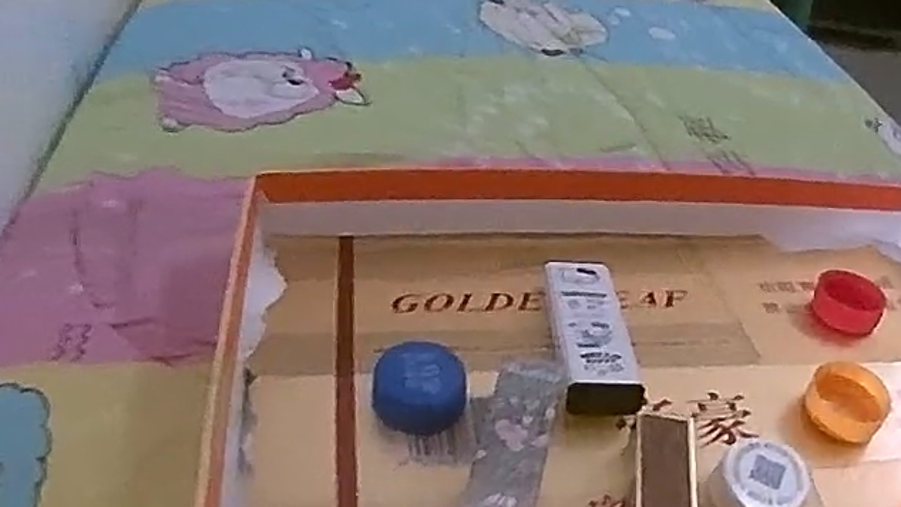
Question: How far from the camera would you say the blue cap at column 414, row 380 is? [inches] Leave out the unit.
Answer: 10

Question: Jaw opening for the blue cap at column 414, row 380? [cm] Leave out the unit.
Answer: 3

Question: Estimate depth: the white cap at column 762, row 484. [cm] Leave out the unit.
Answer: 26

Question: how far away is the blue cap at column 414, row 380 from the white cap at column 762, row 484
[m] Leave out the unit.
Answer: 0.11

